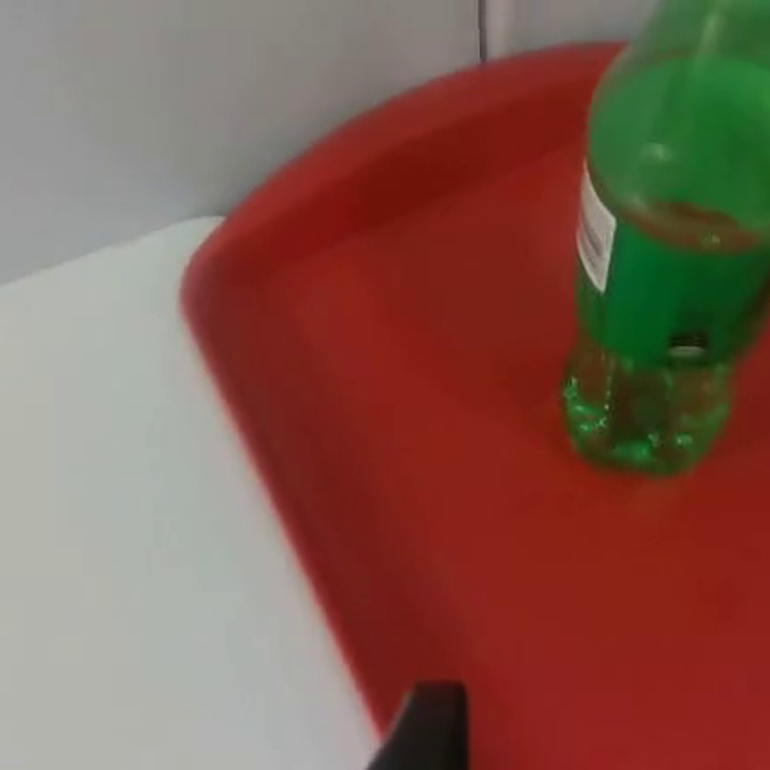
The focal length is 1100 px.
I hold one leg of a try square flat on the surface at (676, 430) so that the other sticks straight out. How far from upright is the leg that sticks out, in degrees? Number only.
88

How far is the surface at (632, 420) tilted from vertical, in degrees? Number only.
1

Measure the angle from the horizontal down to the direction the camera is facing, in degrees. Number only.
63

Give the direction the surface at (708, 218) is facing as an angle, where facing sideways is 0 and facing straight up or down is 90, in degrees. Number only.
29

